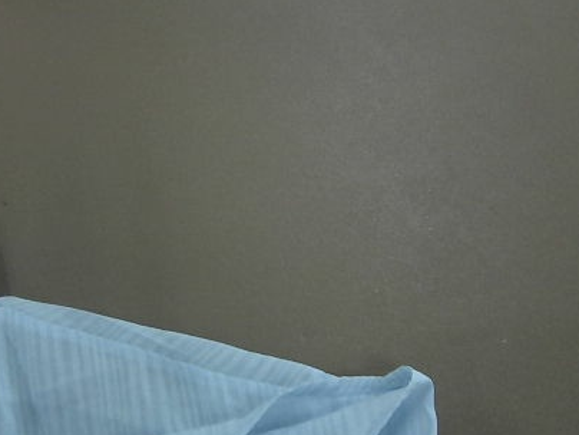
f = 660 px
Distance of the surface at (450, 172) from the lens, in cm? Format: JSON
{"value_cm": 31.8}
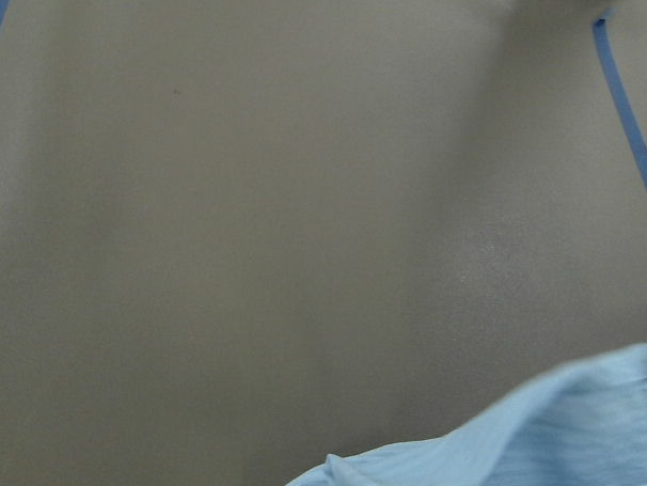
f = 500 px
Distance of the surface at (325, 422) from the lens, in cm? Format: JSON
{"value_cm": 22.3}
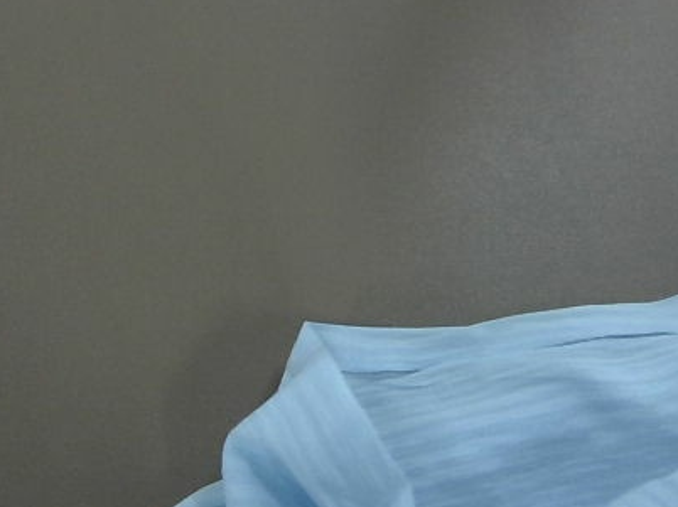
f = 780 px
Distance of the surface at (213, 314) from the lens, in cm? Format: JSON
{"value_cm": 23.4}
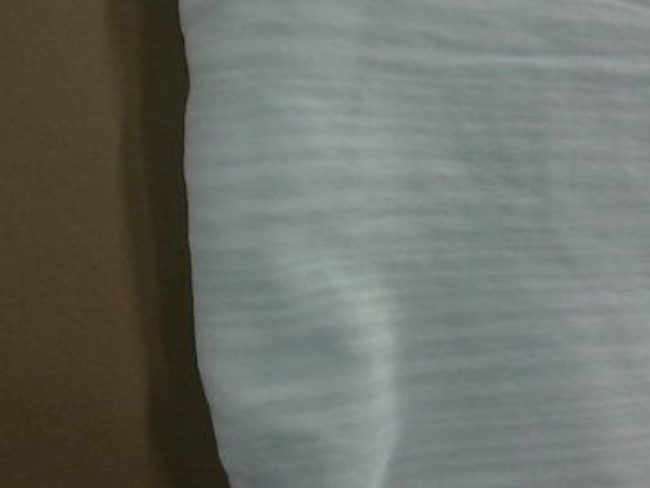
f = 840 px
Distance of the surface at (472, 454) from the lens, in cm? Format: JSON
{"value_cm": 17.3}
